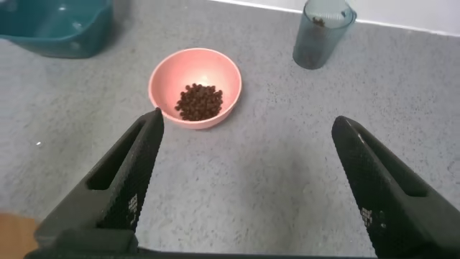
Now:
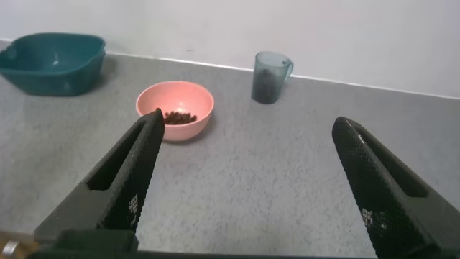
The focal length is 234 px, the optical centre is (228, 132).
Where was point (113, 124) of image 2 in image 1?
[131, 98]
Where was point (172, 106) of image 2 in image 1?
[193, 80]
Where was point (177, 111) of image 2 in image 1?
[199, 84]
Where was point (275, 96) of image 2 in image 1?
[323, 59]
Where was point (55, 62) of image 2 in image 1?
[62, 9]
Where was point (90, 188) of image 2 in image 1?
on the gripper
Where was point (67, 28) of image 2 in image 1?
out of view
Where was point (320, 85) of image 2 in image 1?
[388, 35]
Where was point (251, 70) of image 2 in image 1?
[298, 14]
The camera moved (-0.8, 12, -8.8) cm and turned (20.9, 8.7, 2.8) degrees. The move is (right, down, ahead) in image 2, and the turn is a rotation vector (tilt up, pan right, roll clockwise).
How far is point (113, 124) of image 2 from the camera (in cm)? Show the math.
In image 1: (131, 98)
Lens distortion: small
Without the rotation = (131, 98) rotated by (-20.9, -8.7, -2.8) degrees = (84, 192)
Shift in y = 192 − 124 = 68 px
Pixels from centre = 192 − 132 = 60 px
Depth = (focal length × move down − pixels from centre × move ahead) ÷ shift = (234 × 12 − 60 × (-8.8)) ÷ 68 = (2808 − (-528)) ÷ 68 = 3336 ÷ 68 = 49.1 cm
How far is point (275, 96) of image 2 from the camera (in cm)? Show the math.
In image 1: (323, 59)
Lens distortion: small
Without the rotation = (323, 59) rotated by (-20.9, -8.7, -2.8) degrees = (279, 145)
Shift in y = 145 − 96 = 49 px
Pixels from centre = 145 − 132 = 13 px
Depth = (focal length × move down − pixels from centre × move ahead) ÷ shift = (234 × 12 − 13 × (-8.8)) ÷ 49 = (2808 − (-114.4)) ÷ 49 = 2922.4 ÷ 49 = 59.6 cm
